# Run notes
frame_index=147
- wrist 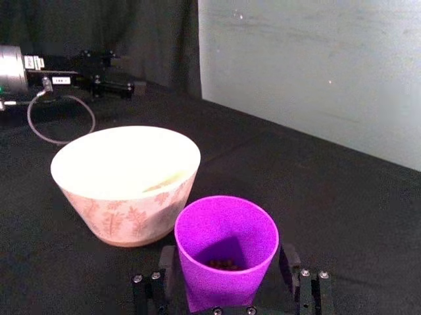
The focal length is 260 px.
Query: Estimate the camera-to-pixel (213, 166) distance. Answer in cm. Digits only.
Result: 38.2
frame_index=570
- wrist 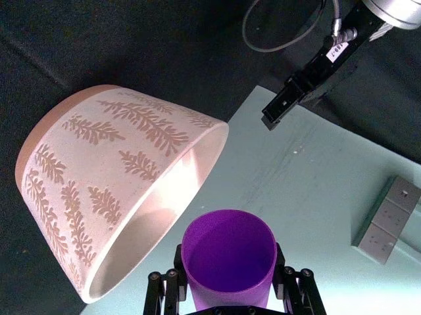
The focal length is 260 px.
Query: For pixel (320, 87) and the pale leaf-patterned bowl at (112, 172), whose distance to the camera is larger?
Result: pixel (320, 87)
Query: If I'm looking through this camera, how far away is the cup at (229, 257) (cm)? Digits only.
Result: 16.7
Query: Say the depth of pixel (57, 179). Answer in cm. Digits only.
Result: 12.0
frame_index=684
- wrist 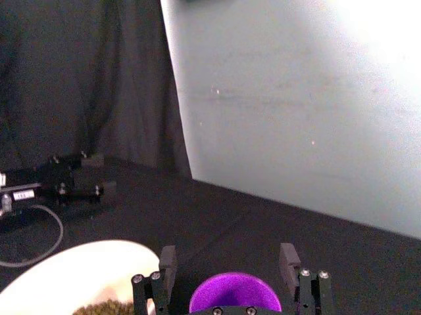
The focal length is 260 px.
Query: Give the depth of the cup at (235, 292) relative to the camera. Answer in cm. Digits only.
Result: 21.3
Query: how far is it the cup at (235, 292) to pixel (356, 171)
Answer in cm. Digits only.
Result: 58.0
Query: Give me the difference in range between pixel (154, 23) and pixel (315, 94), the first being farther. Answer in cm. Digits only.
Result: 16.5
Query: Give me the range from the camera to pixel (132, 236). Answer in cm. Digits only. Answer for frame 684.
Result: 41.8
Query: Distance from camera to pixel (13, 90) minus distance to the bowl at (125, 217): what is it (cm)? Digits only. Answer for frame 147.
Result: 12.4
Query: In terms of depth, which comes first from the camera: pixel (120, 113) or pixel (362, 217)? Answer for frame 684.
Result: pixel (362, 217)
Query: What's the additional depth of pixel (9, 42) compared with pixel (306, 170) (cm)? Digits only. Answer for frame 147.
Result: 25.7
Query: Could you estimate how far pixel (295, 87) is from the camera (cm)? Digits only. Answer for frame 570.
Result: 24.9
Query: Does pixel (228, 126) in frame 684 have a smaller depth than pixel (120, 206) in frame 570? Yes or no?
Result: no
